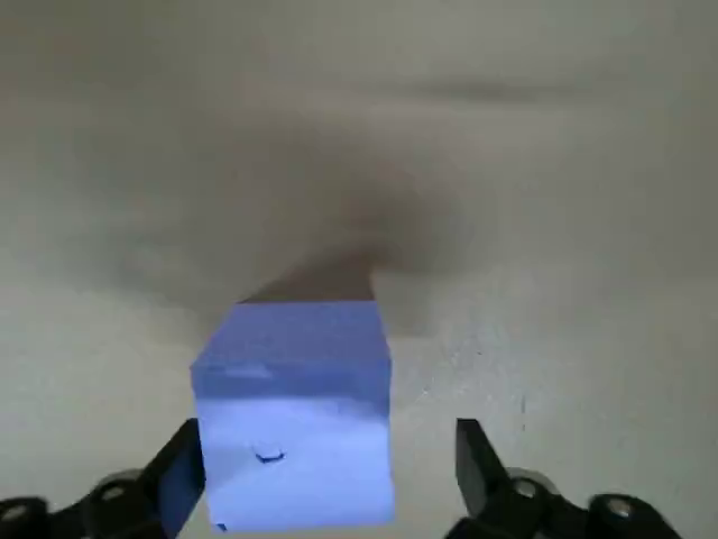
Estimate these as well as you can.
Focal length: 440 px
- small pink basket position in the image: no small pink basket in this image
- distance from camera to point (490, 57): 16 cm
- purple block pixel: (297, 416)
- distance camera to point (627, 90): 17 cm
